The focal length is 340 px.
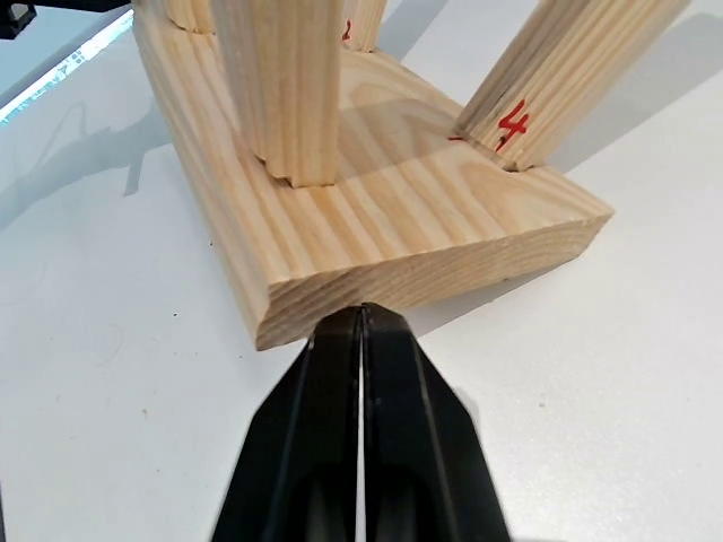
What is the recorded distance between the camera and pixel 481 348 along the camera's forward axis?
14.9 cm

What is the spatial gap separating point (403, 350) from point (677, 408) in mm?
117

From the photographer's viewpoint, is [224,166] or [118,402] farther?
[118,402]

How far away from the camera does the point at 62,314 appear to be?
0.765ft

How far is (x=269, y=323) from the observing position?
0.09 metres

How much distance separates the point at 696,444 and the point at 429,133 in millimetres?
148

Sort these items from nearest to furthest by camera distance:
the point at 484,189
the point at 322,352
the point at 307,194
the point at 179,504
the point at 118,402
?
the point at 322,352 → the point at 307,194 → the point at 484,189 → the point at 179,504 → the point at 118,402

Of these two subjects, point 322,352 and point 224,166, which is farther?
point 224,166

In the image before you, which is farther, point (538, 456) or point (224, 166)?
point (538, 456)

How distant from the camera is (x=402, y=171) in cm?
12.1

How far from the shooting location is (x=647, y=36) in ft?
0.35

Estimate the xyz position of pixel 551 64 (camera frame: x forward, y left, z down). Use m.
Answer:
(0.114, -0.063, -0.075)

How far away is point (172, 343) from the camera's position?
0.19 m

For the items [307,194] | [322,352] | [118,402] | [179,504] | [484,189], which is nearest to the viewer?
[322,352]

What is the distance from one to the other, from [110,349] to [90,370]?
0.02 meters

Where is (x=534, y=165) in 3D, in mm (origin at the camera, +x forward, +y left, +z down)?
(145, -73, -53)

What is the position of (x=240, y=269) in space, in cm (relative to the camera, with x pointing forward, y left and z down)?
(9.5, 3.4, -0.6)

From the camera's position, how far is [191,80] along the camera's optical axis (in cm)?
13.7

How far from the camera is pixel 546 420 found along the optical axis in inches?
5.13

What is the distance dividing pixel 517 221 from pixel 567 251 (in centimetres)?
4.2

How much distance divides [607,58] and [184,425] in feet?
0.74

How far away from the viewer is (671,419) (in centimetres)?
11.9

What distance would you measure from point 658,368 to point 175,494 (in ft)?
0.67
